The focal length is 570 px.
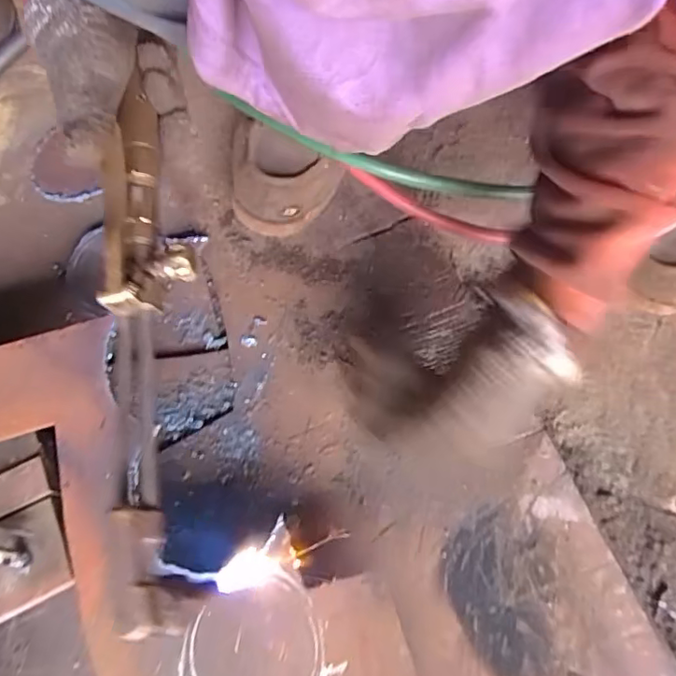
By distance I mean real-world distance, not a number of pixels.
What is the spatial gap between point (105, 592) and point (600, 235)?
38.7 centimetres

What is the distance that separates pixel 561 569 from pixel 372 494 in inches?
5.71

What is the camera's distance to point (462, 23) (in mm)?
197

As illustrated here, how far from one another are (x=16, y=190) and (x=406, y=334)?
41.7 cm

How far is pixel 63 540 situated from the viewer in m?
0.403

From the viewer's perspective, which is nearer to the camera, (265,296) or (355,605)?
(355,605)

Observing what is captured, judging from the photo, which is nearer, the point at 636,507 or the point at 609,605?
the point at 609,605

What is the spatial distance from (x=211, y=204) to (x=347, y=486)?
0.948 ft

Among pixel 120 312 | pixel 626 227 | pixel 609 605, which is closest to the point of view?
pixel 120 312

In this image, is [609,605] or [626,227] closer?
[626,227]

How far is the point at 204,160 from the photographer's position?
54.6 cm

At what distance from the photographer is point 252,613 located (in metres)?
0.395

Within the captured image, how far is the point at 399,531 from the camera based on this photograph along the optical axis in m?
0.470

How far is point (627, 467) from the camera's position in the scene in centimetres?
52.9

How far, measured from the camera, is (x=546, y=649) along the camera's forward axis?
0.448m

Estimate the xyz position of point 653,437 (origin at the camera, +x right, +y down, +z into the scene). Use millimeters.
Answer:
(269, 81, 538)

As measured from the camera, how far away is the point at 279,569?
407 mm

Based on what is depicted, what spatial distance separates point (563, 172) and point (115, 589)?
0.403m

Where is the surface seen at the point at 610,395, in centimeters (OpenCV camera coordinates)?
(23.9, 4.6, 54.5)

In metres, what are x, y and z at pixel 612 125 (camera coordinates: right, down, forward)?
(0.162, -0.129, 0.345)

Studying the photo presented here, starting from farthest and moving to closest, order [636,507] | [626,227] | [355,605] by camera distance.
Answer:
[636,507]
[355,605]
[626,227]

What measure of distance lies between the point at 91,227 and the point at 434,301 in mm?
336

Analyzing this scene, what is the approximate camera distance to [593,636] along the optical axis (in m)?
0.451
